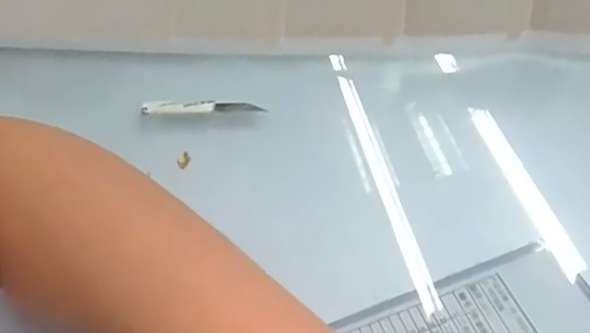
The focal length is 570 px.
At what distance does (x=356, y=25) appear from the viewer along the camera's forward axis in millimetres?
387

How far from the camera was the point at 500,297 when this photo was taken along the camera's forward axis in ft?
0.911

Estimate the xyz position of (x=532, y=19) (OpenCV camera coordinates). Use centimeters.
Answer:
(15.3, -9.5, 36.7)

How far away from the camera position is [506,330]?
26.8cm

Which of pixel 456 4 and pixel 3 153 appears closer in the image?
pixel 3 153

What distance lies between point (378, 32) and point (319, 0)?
0.159 ft

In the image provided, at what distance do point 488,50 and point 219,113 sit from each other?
18.2 centimetres

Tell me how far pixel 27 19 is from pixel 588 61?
42.4 centimetres

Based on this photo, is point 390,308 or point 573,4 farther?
point 573,4

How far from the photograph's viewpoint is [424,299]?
0.917ft

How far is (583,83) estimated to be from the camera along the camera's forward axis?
0.359 metres

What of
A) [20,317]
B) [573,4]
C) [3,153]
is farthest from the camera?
[573,4]

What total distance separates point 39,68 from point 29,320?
0.805 ft

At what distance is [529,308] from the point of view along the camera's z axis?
0.272 metres

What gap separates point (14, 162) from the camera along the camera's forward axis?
0.237 metres

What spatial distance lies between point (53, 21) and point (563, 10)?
379 mm

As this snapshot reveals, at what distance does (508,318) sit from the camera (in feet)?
0.888

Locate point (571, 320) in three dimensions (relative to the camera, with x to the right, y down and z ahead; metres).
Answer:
(0.129, 0.072, 0.266)

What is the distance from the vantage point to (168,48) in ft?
1.372

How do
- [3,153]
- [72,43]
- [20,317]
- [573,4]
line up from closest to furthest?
1. [3,153]
2. [20,317]
3. [573,4]
4. [72,43]

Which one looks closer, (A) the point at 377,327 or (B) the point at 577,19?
(A) the point at 377,327

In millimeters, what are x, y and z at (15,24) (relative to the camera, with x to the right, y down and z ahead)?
(-232, -117, 471)

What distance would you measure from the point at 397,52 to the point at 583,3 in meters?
0.119
